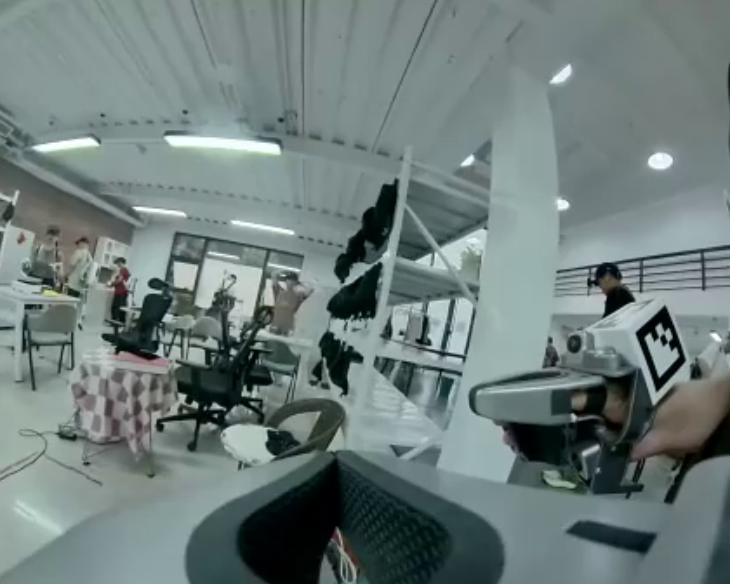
camera depth of the point at x=127, y=141 (feet):
7.1
distance between the point at x=157, y=327 and the point at x=497, y=355 (feet):
10.4
farther from viewpoint the point at x=238, y=146 vs the point at x=294, y=240:
point at x=294, y=240
less depth (the point at x=497, y=355 vs the point at x=176, y=219):
point at x=497, y=355
